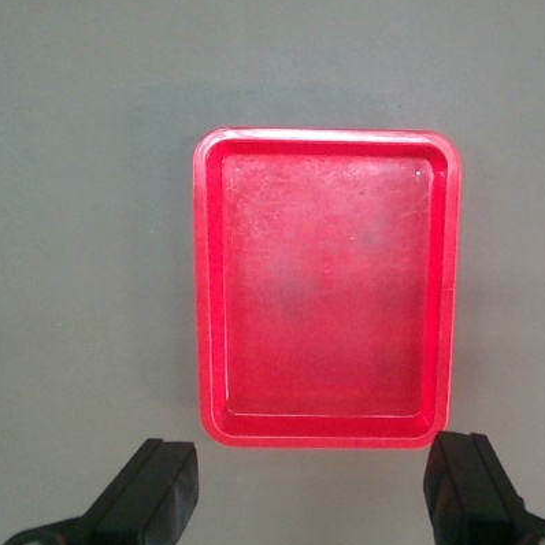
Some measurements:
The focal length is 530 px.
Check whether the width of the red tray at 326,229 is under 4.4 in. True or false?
false
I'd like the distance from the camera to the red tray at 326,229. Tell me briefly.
The camera is separated from the red tray at 326,229 by 56.0 cm.
